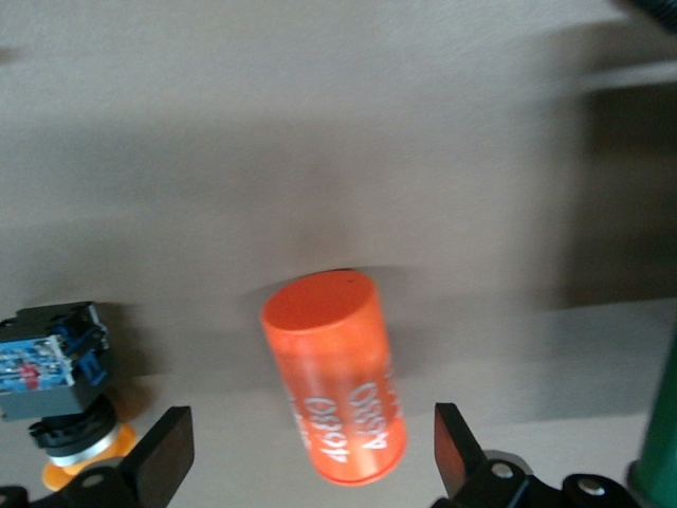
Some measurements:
1. Depth ordering question: the yellow-capped button @ (65, 402) in front of the point at (37, 78) relative to the camera?
Options: No | Yes
No
2. Compute the depth of the cylinder @ (340, 392) in camera coordinates.
Options: 4.2 centimeters | 9.9 centimeters | 15.1 centimeters | 6.4 centimeters
15.1 centimeters
3. How much distance separates the camera from the point at (460, 379)?
Options: 35.8 centimeters | 20.7 centimeters
20.7 centimeters
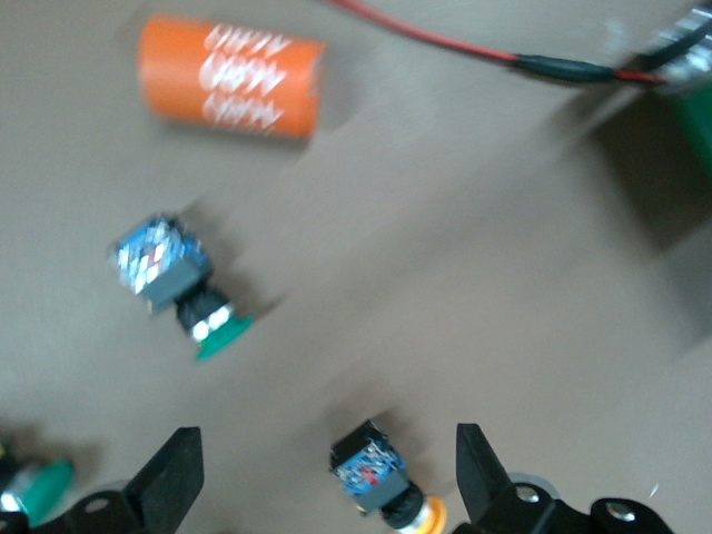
4. Compute the depth of the yellow-capped button @ (384, 485) in camera coordinates.
Options: 26.0 centimeters | 15.5 centimeters | 43.7 centimeters
26.0 centimeters
5. How much distance separates the camera from the point at (51, 58)?
Options: 6.4 centimeters | 12.1 centimeters | 22.7 centimeters | 42.8 centimeters
22.7 centimeters
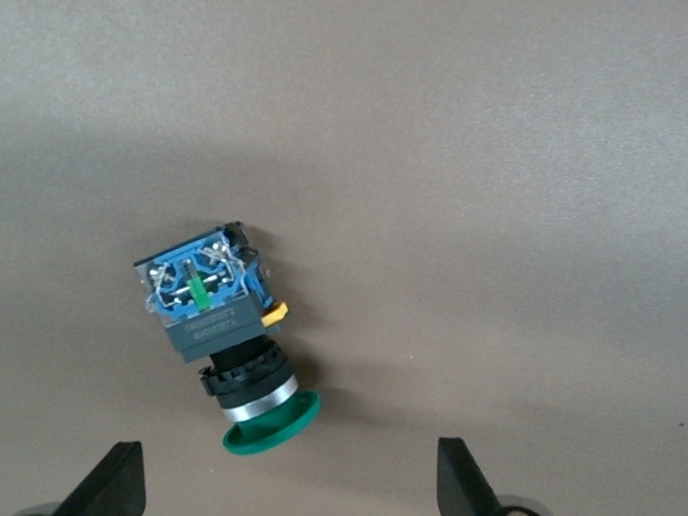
6. Compute the depth of the green-capped button @ (222, 334) in camera coordinates.
Options: 68.4 centimeters | 33.8 centimeters | 16.8 centimeters | 8.3 centimeters
16.8 centimeters
7. How much distance separates the camera from the point at (324, 181)?
Options: 3.9 centimeters | 40.3 centimeters | 18.4 centimeters | 8.4 centimeters
18.4 centimeters
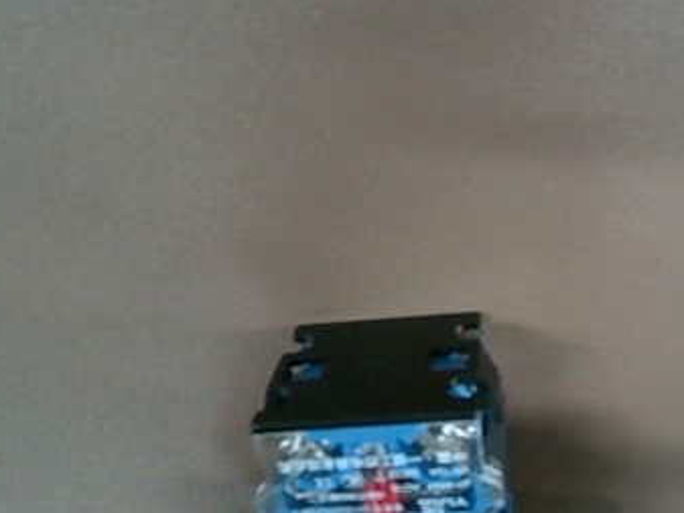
8. Compute the depth of the point at (480, 384) in camera coordinates.
Options: 5.4 centimeters | 11.5 centimeters
11.5 centimeters
9. How much distance separates the camera from the point at (277, 175)?
Options: 12.4 centimeters | 26.5 centimeters
12.4 centimeters
